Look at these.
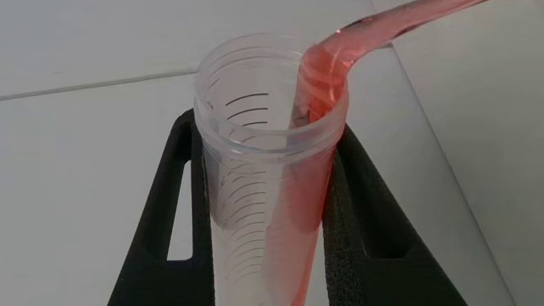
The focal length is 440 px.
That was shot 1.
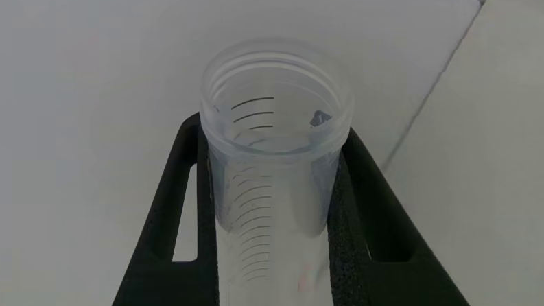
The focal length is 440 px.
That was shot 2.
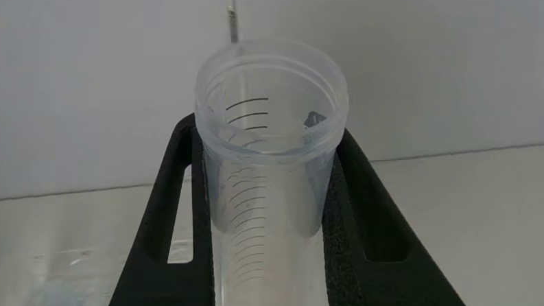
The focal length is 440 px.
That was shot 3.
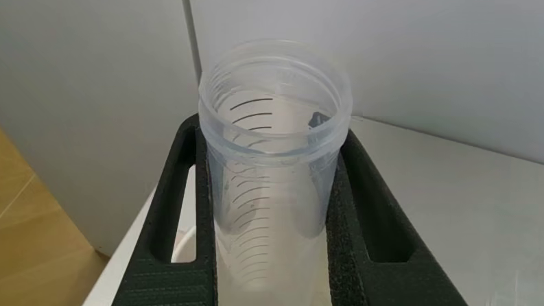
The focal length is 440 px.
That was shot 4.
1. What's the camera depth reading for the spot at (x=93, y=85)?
Somewhere near 48.0 centimeters.
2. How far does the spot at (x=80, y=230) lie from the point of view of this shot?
100.3 centimeters from the camera.
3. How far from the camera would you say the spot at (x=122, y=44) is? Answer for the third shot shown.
30.3 centimeters.
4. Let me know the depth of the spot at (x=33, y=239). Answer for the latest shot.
Its depth is about 107.9 centimeters.
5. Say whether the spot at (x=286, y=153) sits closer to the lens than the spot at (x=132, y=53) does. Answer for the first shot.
yes
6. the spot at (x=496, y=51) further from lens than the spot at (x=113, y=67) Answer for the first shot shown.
no
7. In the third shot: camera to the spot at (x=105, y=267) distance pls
Estimated at 40.0 centimeters.
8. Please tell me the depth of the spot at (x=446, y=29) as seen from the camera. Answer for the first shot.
That's 34.7 centimeters.
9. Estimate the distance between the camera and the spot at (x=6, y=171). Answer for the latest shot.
Roughly 120.3 centimeters from the viewpoint.
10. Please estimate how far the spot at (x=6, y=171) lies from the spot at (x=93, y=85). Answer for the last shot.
Estimated: 92.5 centimeters.
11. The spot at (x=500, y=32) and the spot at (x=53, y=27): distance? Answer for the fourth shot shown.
Looks like 38.8 centimeters.
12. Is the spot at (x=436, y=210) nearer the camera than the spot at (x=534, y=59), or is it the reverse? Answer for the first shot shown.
Pretty sure it's the spot at (x=534, y=59).
